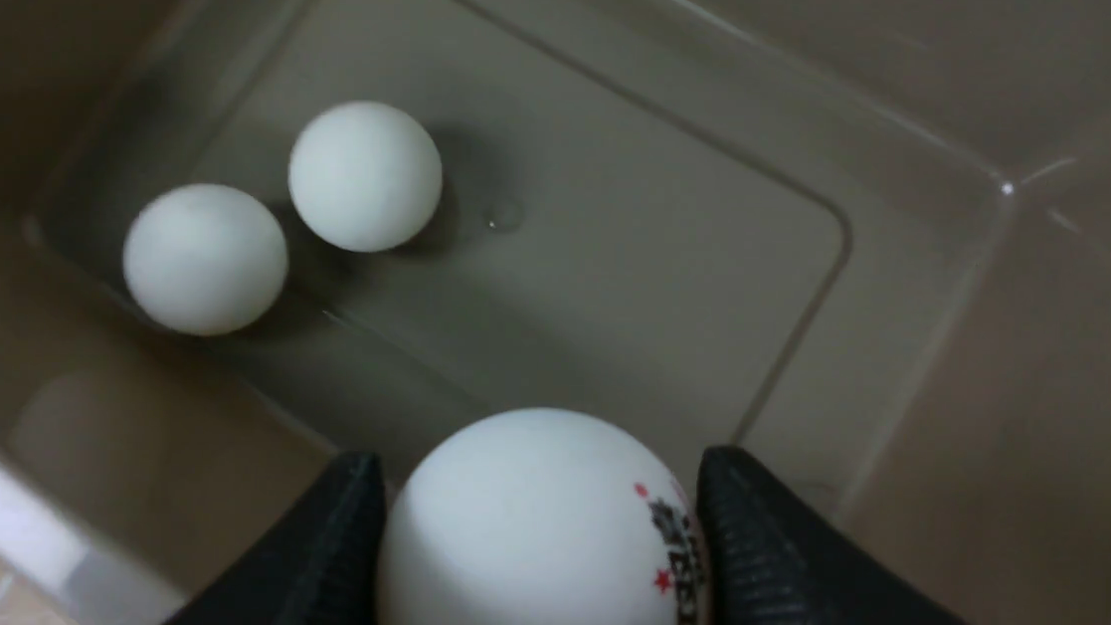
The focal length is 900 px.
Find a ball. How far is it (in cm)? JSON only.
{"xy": [363, 155], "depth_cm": 22.5}
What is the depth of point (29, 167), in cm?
26.1
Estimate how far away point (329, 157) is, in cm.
22.6
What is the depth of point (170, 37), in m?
0.278
